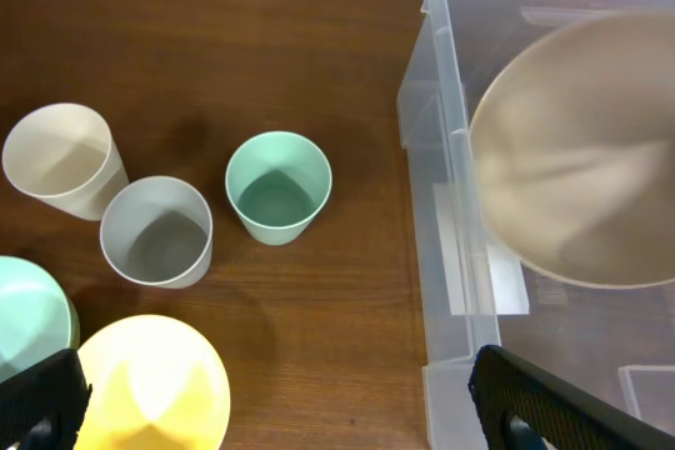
(1) is the yellow bowl located at column 153, row 368 on the right of the claw? (yes/no)
Solution: no
(2) What sideways direction in this view does the container located at column 600, row 335 need to be moved for it to be in line with the gripper?
Solution: left
(3) The container located at column 600, row 335 is fixed in place; which horizontal direction should the green cup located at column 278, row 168 be shifted to reach it?
Solution: right
(4) To head to the green cup, should the yellow bowl located at column 153, row 368 move down or up in the image?
Solution: up
(5) In the image, should the container located at column 600, row 335 move up or down to reach the green cup?
Solution: up
